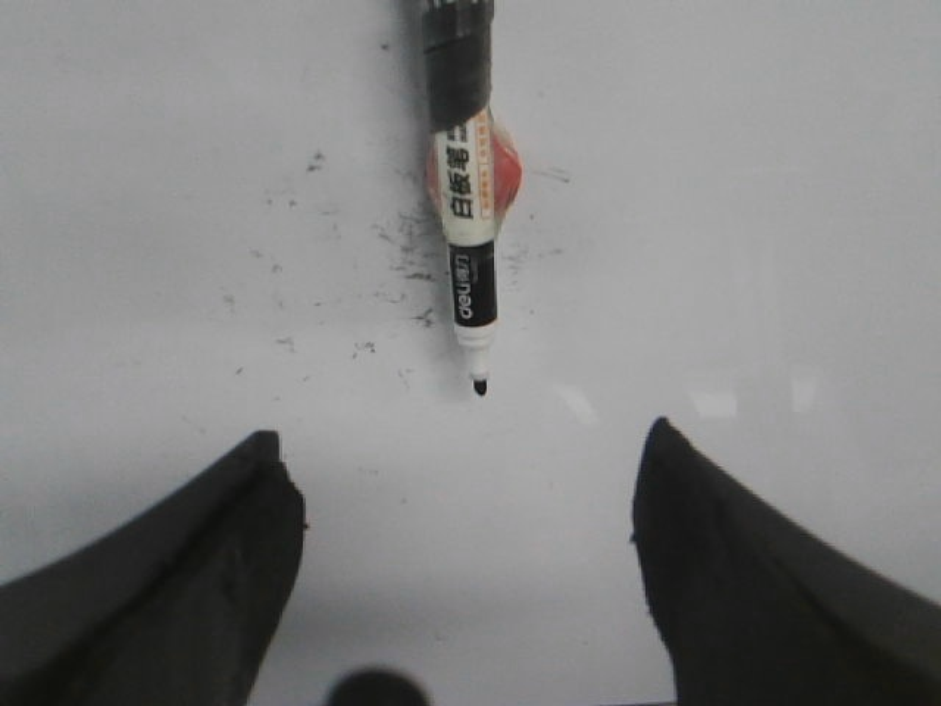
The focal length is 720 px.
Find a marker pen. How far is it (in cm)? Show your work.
Position in the image: (475, 172)
Opposite edges: (433, 198), (514, 195)
Apparent size = √((514 − 433)² + (198 − 195)²) = 81 px
Physical size ≈ 2.5 cm
Depth = focal length × physical size ÷ apparent size = 720 × 2.5 ÷ 81 = 22.2 cm
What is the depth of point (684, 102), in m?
0.226
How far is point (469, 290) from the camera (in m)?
0.224
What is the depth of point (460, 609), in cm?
32.8
